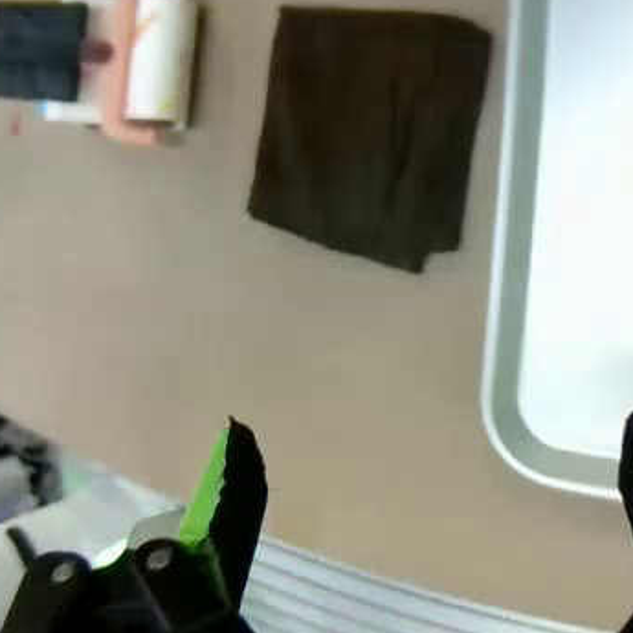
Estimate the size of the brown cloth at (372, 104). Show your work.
Physical size: about 16.6 cm
Edges: (348, 251), (388, 12)
Size in the image = sqrt((388 - 348)^2 + (251 - 12)^2) = 242 px
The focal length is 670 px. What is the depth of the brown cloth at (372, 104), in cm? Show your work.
Distance from the camera = focal length * physical size / size in the image = 670 * 16.6 / 242 = 46.0 cm
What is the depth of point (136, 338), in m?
0.563
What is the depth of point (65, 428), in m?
0.620
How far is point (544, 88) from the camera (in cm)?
39.8
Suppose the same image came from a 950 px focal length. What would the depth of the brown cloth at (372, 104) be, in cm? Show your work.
Distance from the camera = focal length * physical size / size in the image = 950 * 16.6 / 242 = 65.2 cm
